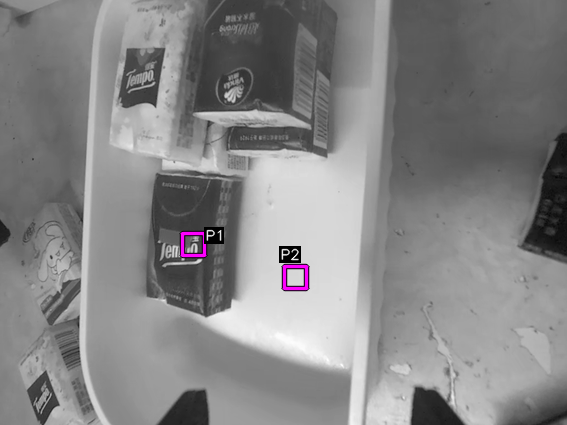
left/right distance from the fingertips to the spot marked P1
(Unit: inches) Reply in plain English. It's 2.3 inches to the left.
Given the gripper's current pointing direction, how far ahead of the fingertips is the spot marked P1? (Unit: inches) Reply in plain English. Approx. 4.5 inches.
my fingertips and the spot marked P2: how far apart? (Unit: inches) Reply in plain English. Roughly 4.8 inches.
